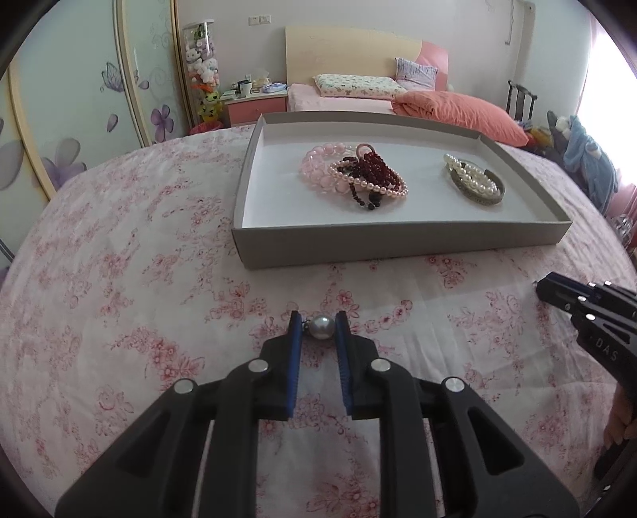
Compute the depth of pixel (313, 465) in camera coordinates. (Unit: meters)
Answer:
0.082
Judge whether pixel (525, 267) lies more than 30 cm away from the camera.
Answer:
no
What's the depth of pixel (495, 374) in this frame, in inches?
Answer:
4.1
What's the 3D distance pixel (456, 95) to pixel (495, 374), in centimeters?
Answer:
141.8
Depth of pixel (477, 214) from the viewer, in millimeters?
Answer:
193
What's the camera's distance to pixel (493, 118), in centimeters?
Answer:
86.1
